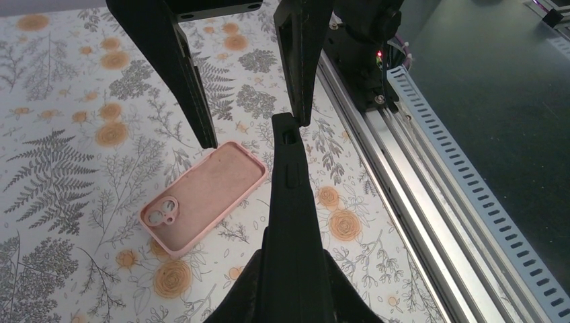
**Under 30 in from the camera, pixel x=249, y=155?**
Yes

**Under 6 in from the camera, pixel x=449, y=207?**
No

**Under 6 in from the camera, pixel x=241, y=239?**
No

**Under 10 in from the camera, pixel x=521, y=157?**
No

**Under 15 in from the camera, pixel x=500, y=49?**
No

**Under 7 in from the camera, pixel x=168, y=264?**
No

